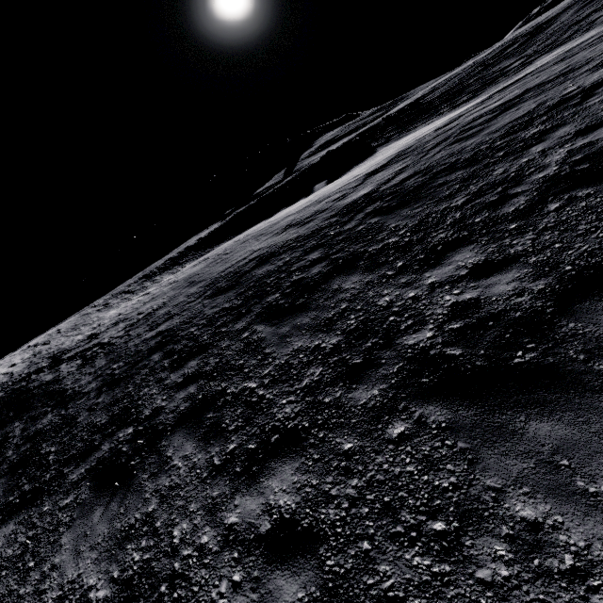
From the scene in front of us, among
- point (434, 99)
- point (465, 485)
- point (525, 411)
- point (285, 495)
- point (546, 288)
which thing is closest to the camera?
point (465, 485)

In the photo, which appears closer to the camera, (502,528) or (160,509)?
(502,528)

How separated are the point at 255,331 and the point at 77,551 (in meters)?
4.21

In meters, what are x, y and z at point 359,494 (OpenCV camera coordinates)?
(0.55, 1.82, 2.86)

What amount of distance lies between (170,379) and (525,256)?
700 centimetres

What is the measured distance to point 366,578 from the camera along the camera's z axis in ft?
7.72

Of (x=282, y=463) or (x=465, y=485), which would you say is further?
(x=282, y=463)

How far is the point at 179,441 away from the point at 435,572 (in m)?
4.02

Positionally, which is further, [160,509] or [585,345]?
[160,509]

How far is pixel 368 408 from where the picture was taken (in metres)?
3.52

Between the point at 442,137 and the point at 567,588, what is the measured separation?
498 inches

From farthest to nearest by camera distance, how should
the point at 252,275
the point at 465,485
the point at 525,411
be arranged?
1. the point at 252,275
2. the point at 525,411
3. the point at 465,485

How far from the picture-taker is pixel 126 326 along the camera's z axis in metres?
13.3

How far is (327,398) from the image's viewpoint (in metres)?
3.98

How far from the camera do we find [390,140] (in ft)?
83.5

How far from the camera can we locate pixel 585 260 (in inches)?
137

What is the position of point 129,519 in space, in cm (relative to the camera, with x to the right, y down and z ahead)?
(-235, 298, 412)

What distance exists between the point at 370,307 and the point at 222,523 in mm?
3524

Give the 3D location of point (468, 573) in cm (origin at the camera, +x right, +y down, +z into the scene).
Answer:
(116, 188, 209)

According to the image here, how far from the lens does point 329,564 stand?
254 centimetres

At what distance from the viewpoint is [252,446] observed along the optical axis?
4.00 meters

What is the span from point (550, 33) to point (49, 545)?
3966 centimetres

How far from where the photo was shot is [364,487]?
2.88 m
